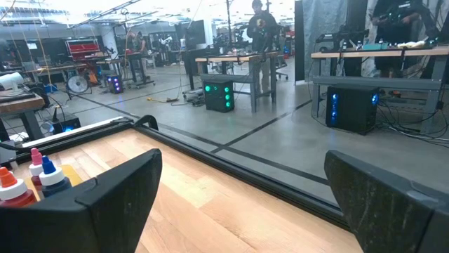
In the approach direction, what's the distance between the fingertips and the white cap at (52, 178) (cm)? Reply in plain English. 17.7 centimeters or so.
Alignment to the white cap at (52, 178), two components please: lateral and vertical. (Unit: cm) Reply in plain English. Adjust 25.5 centimeters to the left and 12.6 centimeters down.
